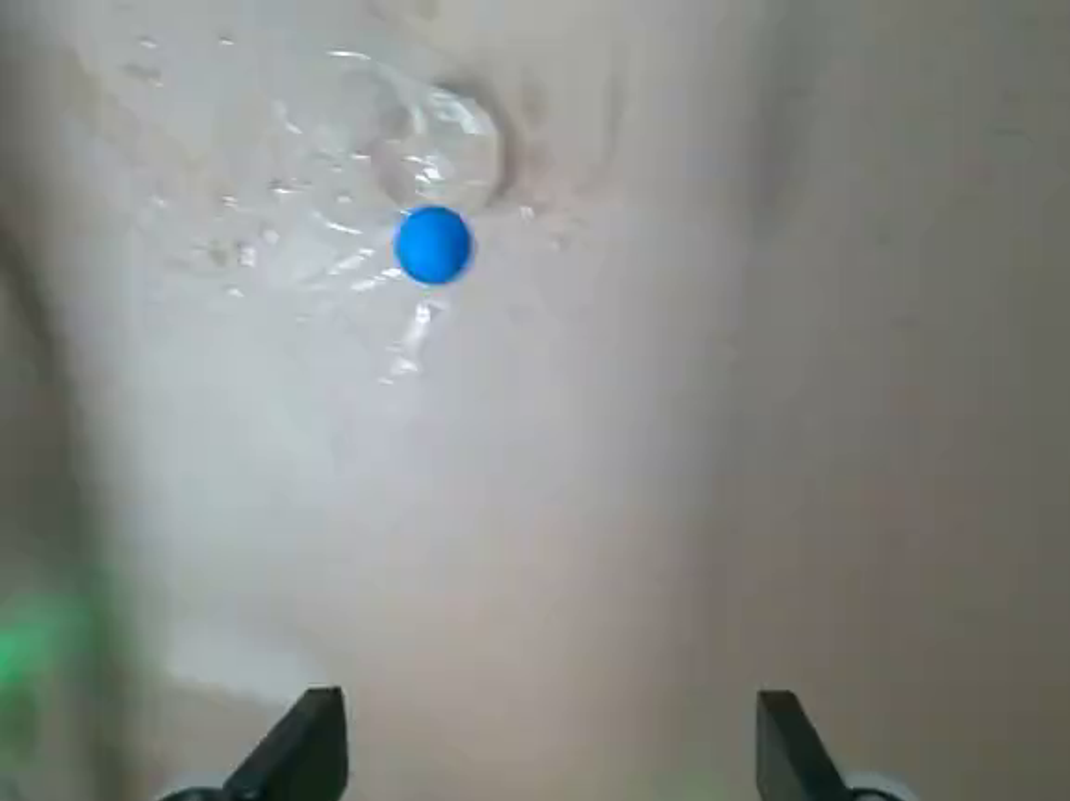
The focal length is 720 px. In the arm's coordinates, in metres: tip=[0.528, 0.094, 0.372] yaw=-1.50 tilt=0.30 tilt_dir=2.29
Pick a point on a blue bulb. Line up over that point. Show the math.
Blue bulb: pixel (436, 247)
Going straight down, the gripper lands at: (710, 375)
Gap right in the image ≈ -0.119 m
Gap up in the image ≈ 0.090 m
Image right, in the arm's axes = (cos(yaw), sin(yaw)) = (cos(-1.50), sin(-1.50)) = (0.071, -0.997)
Image up, in the arm's axes = (-sin(yaw), cos(yaw)) = (0.997, 0.071)
Move = gap right · image right + gap up · image up = -0.119 · (0.071, -0.997) + 0.090 · (0.997, 0.071) = (0.081, 0.125) m
Target = tip + move = (0.528, 0.094) + (0.081, 0.125) = (0.609, 0.219) m
Distance to move = √(0.081² + 0.125²) = 0.149 m
Already lined up (within 0.02 m)? 0.149 ≥ 0.02, so no
